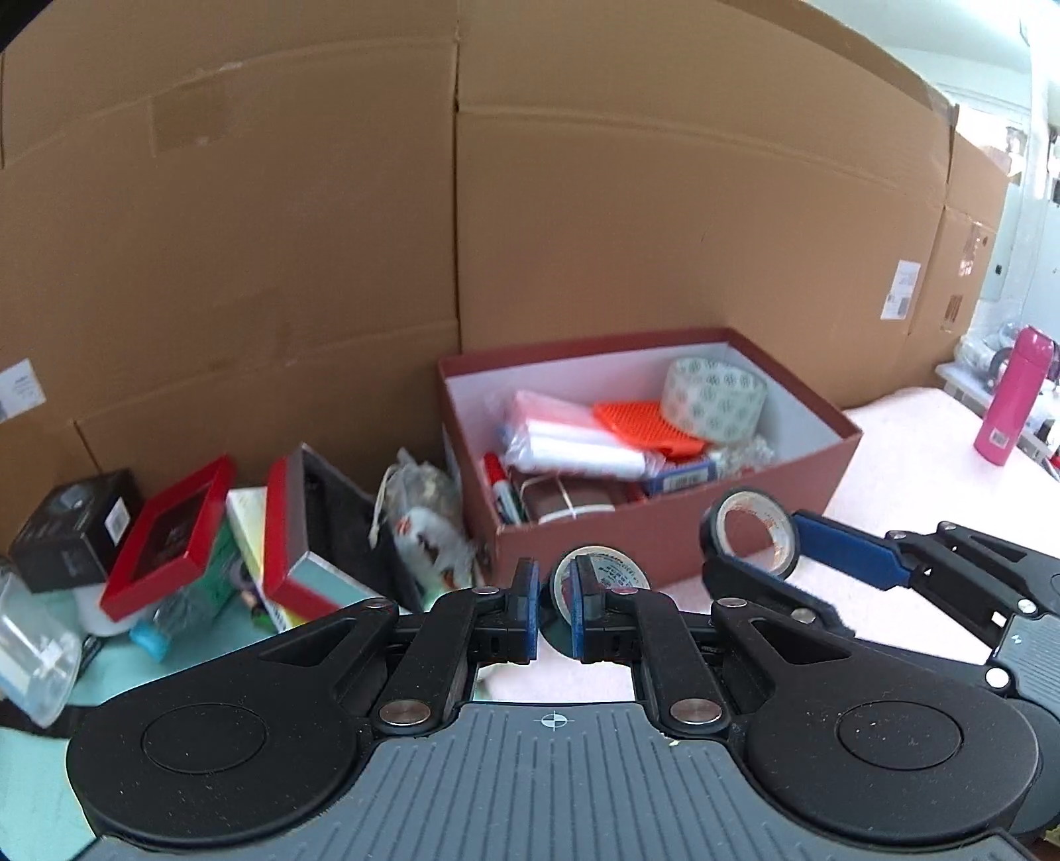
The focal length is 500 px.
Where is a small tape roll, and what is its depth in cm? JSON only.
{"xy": [715, 402], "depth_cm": 37.9}
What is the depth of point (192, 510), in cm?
31.5
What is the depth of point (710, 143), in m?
0.335
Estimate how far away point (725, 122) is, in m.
0.327
